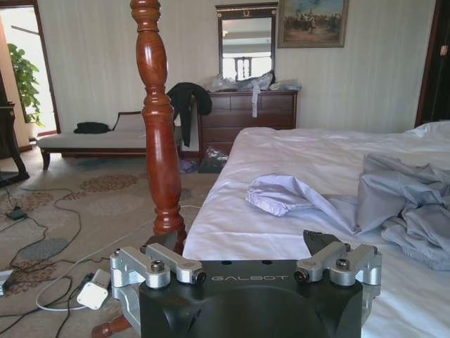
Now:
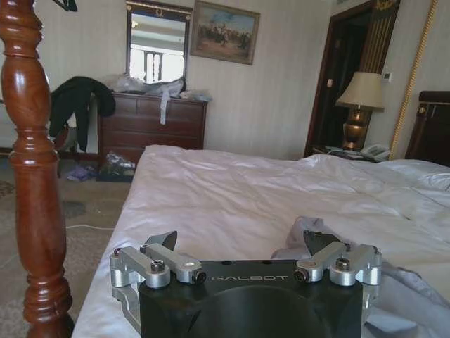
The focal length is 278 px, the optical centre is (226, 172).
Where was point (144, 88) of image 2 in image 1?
[236, 85]
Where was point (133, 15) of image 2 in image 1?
[223, 21]
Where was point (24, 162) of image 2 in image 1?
[151, 112]
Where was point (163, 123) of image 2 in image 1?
[255, 116]
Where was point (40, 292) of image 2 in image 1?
[164, 220]
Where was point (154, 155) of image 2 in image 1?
[247, 134]
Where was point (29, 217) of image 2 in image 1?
[155, 157]
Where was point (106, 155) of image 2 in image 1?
[206, 150]
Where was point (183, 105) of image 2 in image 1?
[273, 96]
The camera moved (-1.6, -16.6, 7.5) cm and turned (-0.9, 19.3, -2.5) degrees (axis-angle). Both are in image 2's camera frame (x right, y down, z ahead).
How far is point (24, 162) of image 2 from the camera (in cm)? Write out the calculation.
Same point in image 1: (151, 112)
Lens distortion: small
Corrected for the turn = (151, 112) rotated by (0.9, -19.3, 2.5) degrees = (39, 91)
Parallax in y = 91 - 162 = -71 px
Pixels from centre = 91 - 172 = -81 px
Depth = (focal length · move down - pixels from centre · move ahead) / parallax = (278 · (-16.6) - (-81) · 7.5) / (-71) = (-4614.8 - (-607.5)) / (-71) = -4007.3 / (-71) = 56.4 cm
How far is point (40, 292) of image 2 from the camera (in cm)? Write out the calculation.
Same point in image 1: (164, 220)
Lens distortion: small
Corrected for the turn = (164, 220) rotated by (0.9, -19.3, 2.5) degrees = (51, 217)
Parallax in y = 217 - 292 = -75 px
Pixels from centre = 217 - 172 = 45 px
Depth = (focal length · move down - pixels from centre · move ahead) / parallax = (278 · (-16.6) - 45 · 7.5) / (-75) = (-4614.8 - 337.5) / (-75) = -4952.3 / (-75) = 66.0 cm
